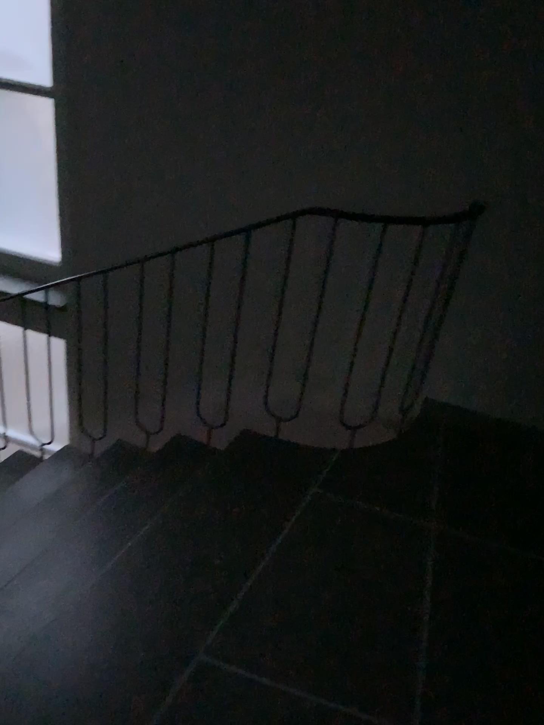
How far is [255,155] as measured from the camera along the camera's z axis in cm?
237

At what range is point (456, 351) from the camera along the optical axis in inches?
96.7

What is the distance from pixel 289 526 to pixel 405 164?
1343mm

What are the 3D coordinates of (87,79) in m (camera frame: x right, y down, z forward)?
(-0.75, -1.13, 2.47)

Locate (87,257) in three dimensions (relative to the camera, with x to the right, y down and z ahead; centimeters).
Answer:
(-87, -46, 286)

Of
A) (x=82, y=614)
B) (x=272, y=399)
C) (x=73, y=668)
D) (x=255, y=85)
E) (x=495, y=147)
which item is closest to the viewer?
(x=73, y=668)

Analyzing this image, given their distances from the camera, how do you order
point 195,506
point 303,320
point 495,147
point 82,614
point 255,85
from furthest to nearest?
point 303,320
point 255,85
point 495,147
point 195,506
point 82,614

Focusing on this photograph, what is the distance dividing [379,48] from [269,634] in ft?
6.18

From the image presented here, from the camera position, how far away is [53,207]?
3.09m

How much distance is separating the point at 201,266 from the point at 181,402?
720 millimetres

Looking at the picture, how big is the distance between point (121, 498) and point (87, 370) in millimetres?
1147

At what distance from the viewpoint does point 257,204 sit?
8.05 feet

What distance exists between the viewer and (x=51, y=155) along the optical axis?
3.01m

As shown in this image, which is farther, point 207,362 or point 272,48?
point 207,362

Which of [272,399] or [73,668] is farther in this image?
[272,399]

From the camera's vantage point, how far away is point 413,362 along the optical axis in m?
2.54

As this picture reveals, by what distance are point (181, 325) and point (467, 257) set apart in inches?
50.3

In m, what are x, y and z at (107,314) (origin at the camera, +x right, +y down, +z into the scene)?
(-0.80, -0.20, 2.94)

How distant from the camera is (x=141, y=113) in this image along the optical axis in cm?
243

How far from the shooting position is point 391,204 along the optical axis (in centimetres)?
227

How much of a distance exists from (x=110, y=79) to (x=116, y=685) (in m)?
2.15

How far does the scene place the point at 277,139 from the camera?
2.31 m

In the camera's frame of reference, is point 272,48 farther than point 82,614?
Yes
